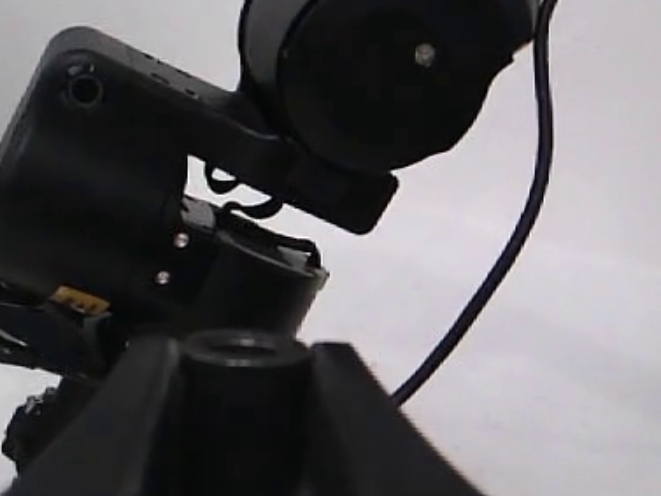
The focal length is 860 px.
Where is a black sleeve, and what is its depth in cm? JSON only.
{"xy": [230, 467], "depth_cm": 10.4}
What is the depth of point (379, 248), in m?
0.738
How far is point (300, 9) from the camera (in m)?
0.249
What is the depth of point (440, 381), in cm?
53.9
